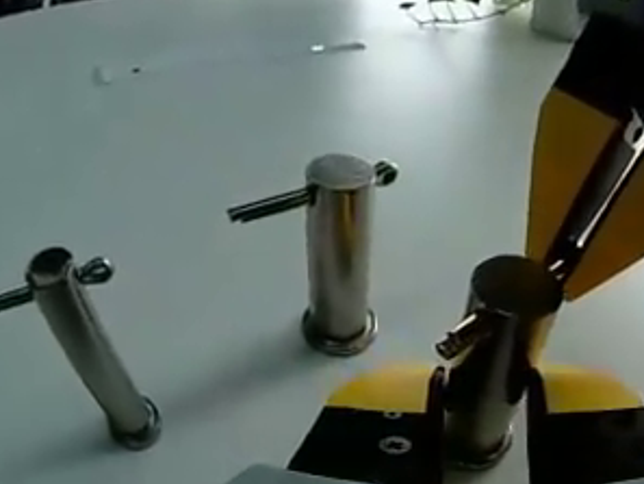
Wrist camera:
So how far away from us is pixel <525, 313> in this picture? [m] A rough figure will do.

0.08 m

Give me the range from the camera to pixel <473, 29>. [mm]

615 mm

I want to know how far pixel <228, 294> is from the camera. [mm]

178 mm

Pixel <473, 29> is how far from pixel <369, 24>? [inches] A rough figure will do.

7 in

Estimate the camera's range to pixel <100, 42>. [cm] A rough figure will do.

48 cm

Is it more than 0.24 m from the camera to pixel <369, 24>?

yes

